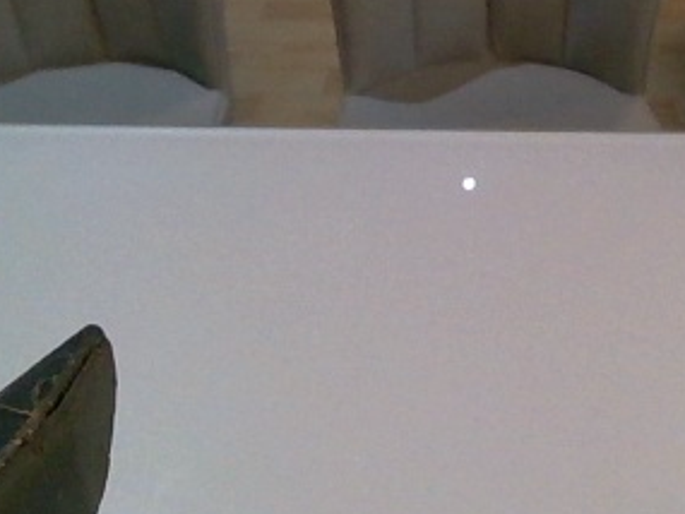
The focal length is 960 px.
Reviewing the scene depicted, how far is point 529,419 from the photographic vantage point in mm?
553

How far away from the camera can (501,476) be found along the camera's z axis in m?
0.522

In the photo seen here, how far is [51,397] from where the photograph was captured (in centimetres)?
9.0

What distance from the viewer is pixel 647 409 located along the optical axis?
0.552 metres

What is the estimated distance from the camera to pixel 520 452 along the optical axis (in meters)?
0.533

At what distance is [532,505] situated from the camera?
505 millimetres

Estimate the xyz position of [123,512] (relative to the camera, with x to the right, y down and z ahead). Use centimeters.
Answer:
(-11.0, 13.0, 51.7)

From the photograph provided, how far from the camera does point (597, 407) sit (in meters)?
0.556

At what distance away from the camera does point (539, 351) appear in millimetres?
595

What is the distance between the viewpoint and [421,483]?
52.1 cm

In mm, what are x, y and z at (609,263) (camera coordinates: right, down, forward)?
(185, 4, 654)
